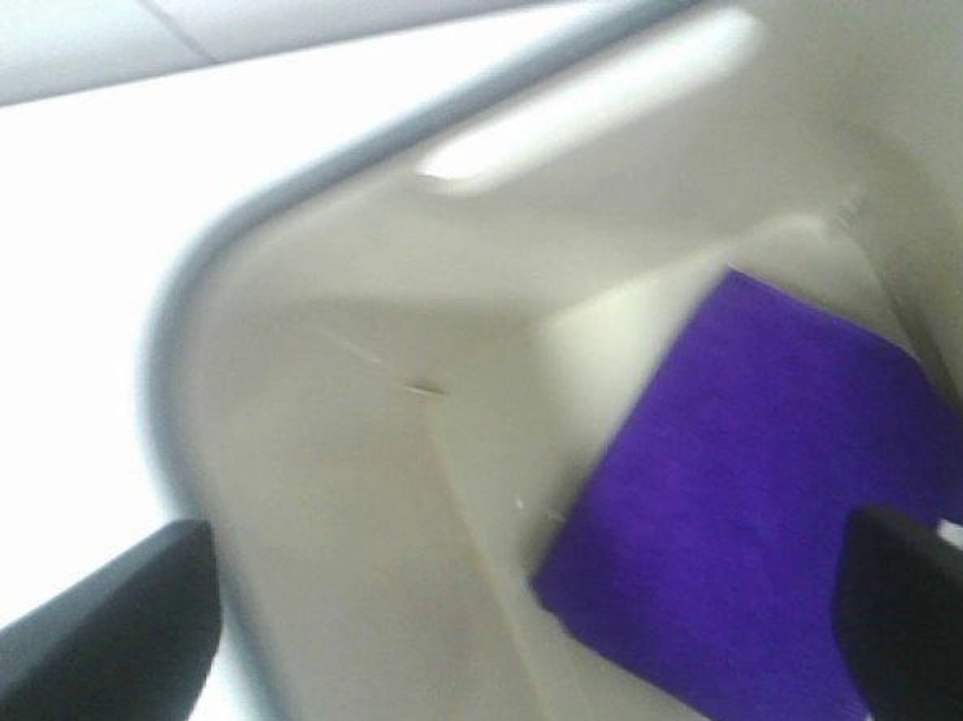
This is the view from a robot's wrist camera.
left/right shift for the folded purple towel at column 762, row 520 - 102 mm right
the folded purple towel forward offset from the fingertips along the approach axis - 183 mm
